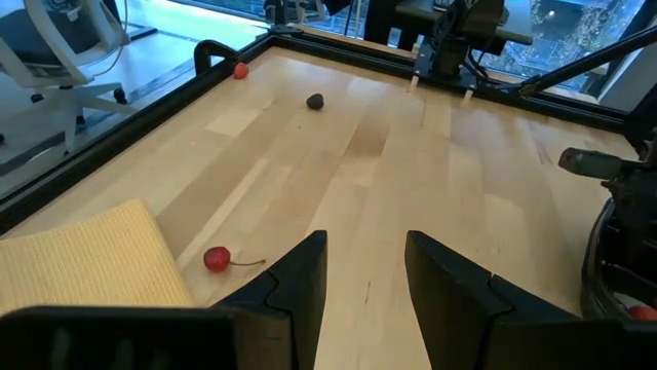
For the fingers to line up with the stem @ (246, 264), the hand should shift 3.4 inches left.
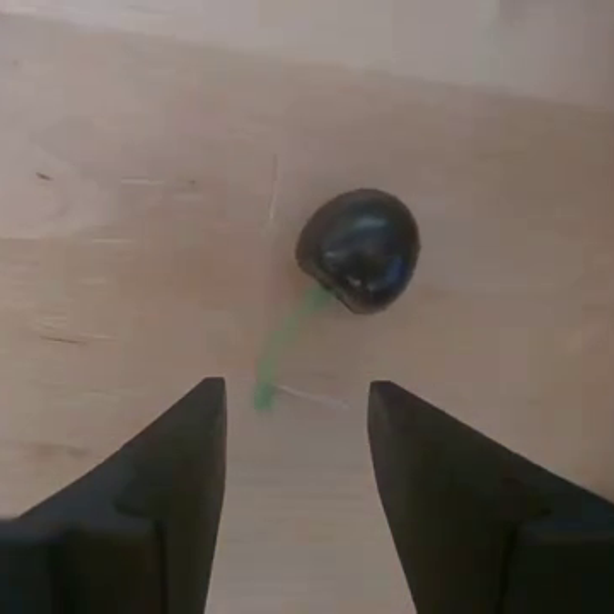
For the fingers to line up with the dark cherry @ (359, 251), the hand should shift 0.5 inches right.
